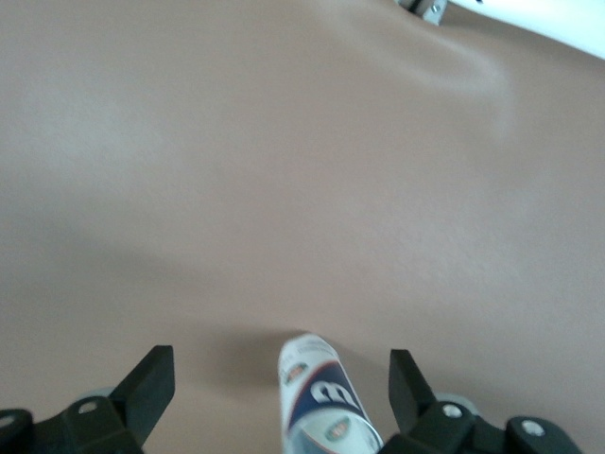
* **claw tip to the can located at x=324, y=418 distance:** 15 cm
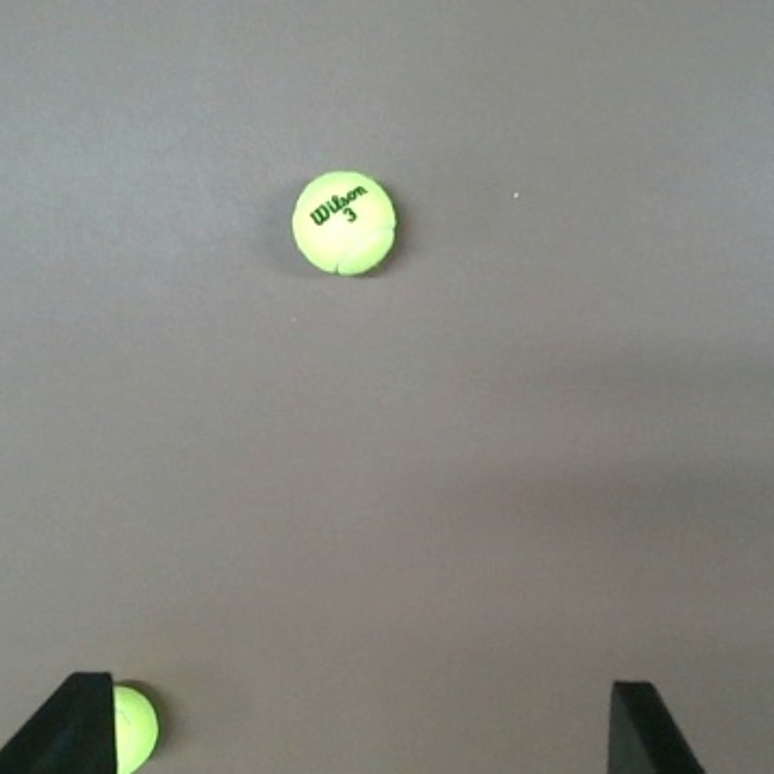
* **claw tip to the tennis ball located at x=345, y=215 distance:** 42 cm
